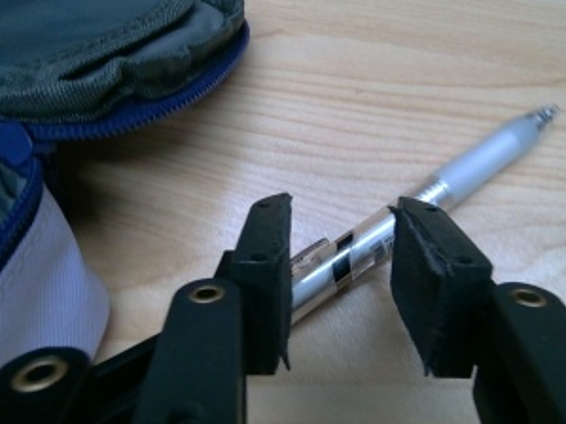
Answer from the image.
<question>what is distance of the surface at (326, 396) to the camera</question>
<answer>10.3 cm</answer>
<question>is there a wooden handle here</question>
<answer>no</answer>
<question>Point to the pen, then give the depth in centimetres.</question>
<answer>(477, 161), 12.4 cm</answer>
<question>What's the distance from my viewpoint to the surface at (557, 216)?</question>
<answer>12.0 cm</answer>
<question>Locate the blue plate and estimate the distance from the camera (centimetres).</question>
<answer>blue plate not found</answer>
